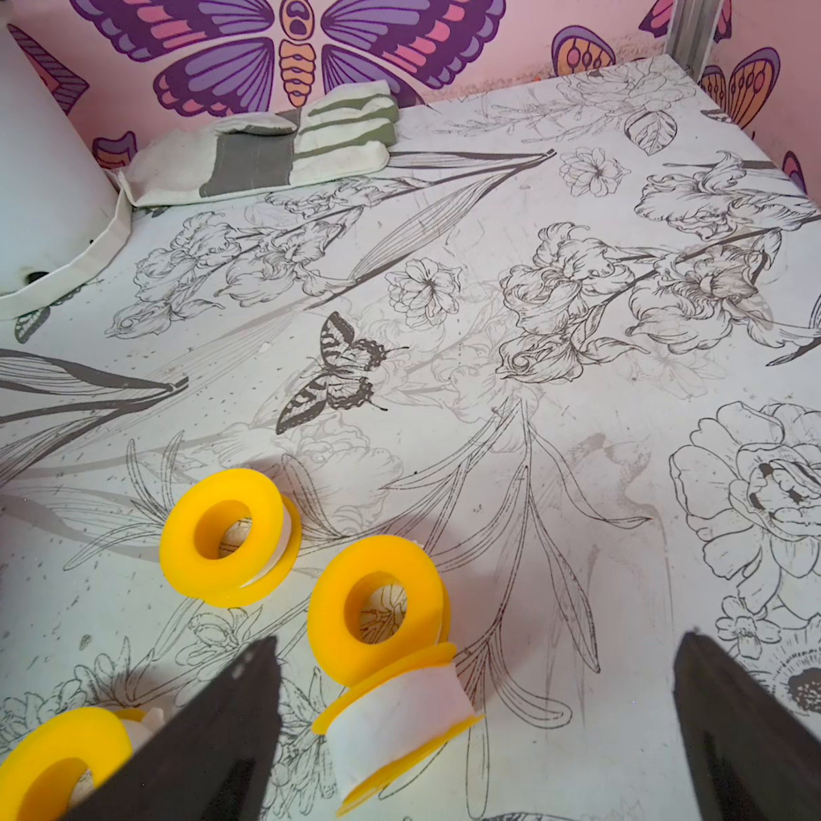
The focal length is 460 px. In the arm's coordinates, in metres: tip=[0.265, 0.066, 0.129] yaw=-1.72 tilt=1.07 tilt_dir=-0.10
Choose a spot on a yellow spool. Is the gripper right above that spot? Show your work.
Yellow spool: at (377, 562)
Where the gripper would land: (506, 708)
Gap right in the picture ≈ -0.055 m
Gap up in the picture ≈ 0.050 m
Picture right, in the arm's axes = (cos(yaw), sin(yaw)) = (cos(-1.72), sin(-1.72)) = (-0.149, -0.989)
Picture up, in the arm's axes = (-sin(yaw), cos(yaw)) = (0.989, -0.149)
Move = gap right · picture right + gap up · picture up = -0.055 · (-0.149, -0.989) + 0.050 · (0.989, -0.149) = (0.058, 0.047) m
New position = tip + move = (0.265, 0.066) + (0.058, 0.047) = (0.323, 0.113) m
Distance to move = √(0.058² + 0.047²) = 0.075 m
Lined up (within 0.02 m)? 0.075 ≥ 0.02, so no
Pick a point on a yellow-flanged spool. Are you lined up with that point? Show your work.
Yellow-flanged spool: at (236, 579)
Where the gripper would land: (506, 708)
Gap right in the picture ≈ -0.119 m
Gap up in the picture ≈ 0.044 m
Picture right, in the arm's axes = (cos(yaw), sin(yaw)) = (cos(-1.72), sin(-1.72)) = (-0.149, -0.989)
Picture up, in the arm's axes = (-sin(yaw), cos(yaw)) = (0.989, -0.149)
Move = gap right · picture right + gap up · picture up = -0.119 · (-0.149, -0.989) + 0.044 · (0.989, -0.149) = (0.061, 0.111) m
New position = tip + move = (0.265, 0.066) + (0.061, 0.111) = (0.326, 0.177) m
Distance to move = √(0.061² + 0.111²) = 0.127 m
Lined up (within 0.02 m)? 0.127 ≥ 0.02, so no
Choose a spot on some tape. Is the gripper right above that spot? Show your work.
Tape: at (89, 739)
Where the gripper would land: (506, 708)
Gap right in the picture ≈ -0.162 m
Gap up in the picture ≈ -0.012 m
Picture right, in the arm's axes = (cos(yaw), sin(yaw)) = (cos(-1.72), sin(-1.72)) = (-0.149, -0.989)
Picture up, in the arm's axes = (-sin(yaw), cos(yaw)) = (0.989, -0.149)
Move = gap right · picture right + gap up · picture up = -0.162 · (-0.149, -0.989) + (-0.012) · (0.989, -0.149) = (0.012, 0.162) m
New position = tip + move = (0.265, 0.066) + (0.012, 0.162) = (0.277, 0.228) m
Distance to move = √(0.012² + 0.162²) = 0.162 m
Lined up (within 0.02 m)? 0.162 ≥ 0.02, so no
